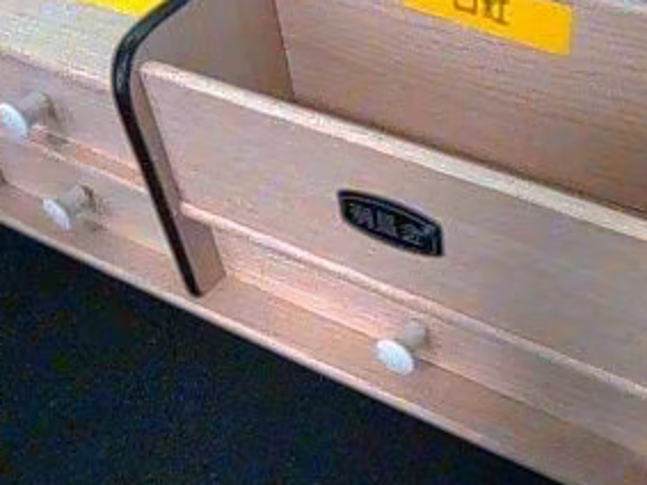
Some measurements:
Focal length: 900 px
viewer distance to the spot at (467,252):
21 cm
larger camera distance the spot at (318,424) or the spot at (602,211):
The spot at (318,424)
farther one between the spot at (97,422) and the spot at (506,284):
The spot at (97,422)
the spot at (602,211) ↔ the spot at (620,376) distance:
5 cm
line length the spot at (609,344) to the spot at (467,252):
4 cm
